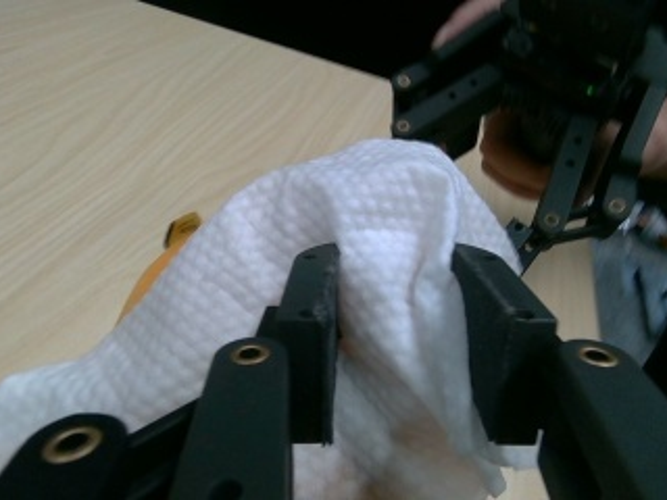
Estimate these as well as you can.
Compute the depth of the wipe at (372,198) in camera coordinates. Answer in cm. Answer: Approximately 10 centimetres
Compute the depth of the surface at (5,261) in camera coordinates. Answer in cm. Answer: Approximately 23 centimetres
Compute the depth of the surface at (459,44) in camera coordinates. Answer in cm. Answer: Approximately 18 centimetres
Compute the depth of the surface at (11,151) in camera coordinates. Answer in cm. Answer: Approximately 29 centimetres
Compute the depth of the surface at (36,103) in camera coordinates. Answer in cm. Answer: Approximately 33 centimetres
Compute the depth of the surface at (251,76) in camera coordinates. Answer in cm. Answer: Approximately 42 centimetres
